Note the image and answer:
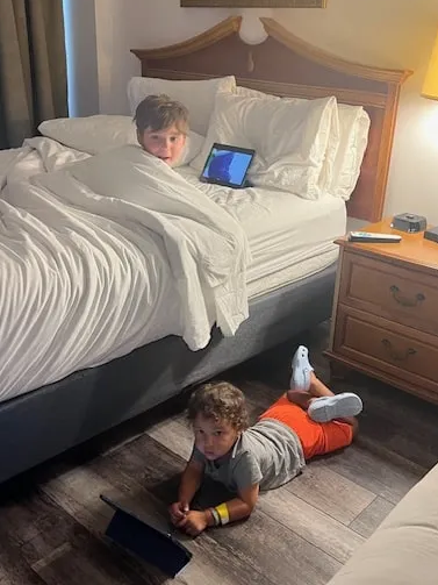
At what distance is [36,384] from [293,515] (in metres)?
0.77

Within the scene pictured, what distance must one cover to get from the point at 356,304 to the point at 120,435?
93cm

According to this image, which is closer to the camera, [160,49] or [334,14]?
[334,14]

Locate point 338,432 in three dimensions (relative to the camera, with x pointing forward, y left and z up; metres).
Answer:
(1.94, -0.37, -0.43)

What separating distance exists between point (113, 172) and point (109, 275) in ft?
1.60

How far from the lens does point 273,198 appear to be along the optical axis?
2332 millimetres

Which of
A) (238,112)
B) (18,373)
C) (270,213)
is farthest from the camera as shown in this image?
(238,112)

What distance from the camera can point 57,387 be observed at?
1.67m

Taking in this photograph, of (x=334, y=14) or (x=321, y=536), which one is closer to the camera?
(x=321, y=536)

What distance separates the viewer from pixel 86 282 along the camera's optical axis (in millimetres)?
1656

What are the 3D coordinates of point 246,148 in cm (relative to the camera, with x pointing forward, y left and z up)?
(258, -12, 60)

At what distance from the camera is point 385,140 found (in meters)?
2.50

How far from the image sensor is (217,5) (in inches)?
115

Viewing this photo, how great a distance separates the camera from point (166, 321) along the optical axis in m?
1.87

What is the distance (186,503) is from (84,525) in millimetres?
272

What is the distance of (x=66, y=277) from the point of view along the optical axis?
1626mm

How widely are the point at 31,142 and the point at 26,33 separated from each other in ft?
2.65

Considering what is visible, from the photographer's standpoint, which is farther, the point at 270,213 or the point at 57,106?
the point at 57,106

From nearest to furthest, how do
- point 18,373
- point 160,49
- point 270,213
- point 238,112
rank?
point 18,373, point 270,213, point 238,112, point 160,49

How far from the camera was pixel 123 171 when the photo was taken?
2026 mm

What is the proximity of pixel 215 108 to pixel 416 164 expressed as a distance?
884 millimetres

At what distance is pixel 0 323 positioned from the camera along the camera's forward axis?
58.8 inches

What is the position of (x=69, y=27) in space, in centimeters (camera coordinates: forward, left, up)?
(355, 85, 151)
